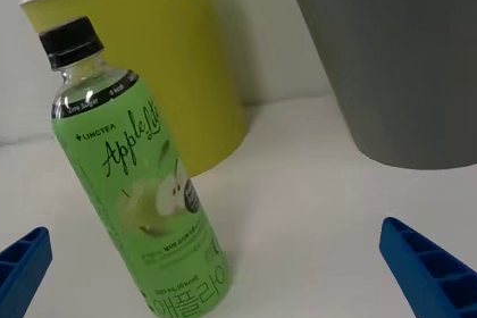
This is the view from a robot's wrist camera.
Let me know the length of the green bottle. Use millimetres. Digits only.
204

Tell me the distance from the viewpoint to the green bottle. Use millimetres. Digits only.
249

how wide would u say the green bottle is
Use millimetres. Digits only.
59

